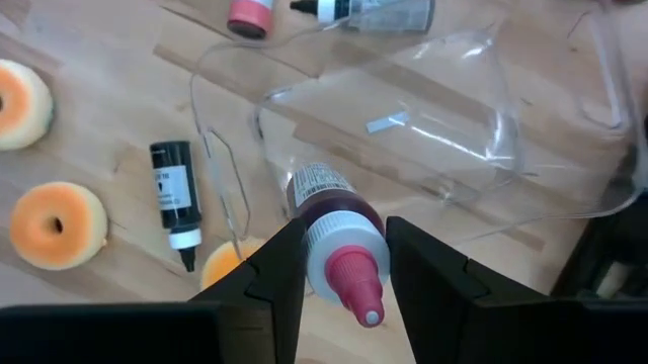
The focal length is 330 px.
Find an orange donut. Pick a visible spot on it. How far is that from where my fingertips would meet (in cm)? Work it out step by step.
Where the fingertips would meet: at (354, 237), depth ≈ 10.9 cm
Orange donut: at (59, 218), depth ≈ 30.0 cm
Ahead = object depth - fingertip depth = 30.0 - 10.9 = 19.1 cm
Right of the fingertips ≈ -25.3 cm
Down from the fingertips ≈ 1.6 cm
Distance = sqrt(ahead^2 + right^2 + down^2) = sqrt(19.1^2 + (-25.3)^2 + 1.6^2) = 31.7 cm
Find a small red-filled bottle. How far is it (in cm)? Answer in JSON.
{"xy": [347, 263], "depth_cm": 9.8}
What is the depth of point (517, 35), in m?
0.30
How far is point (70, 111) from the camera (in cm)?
32.0
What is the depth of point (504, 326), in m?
0.05
